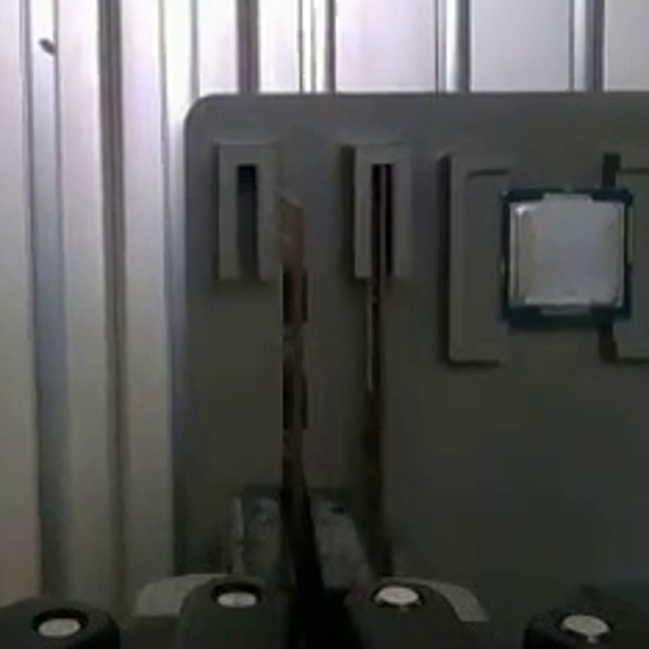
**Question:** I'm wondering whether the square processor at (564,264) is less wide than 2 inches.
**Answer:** Yep.

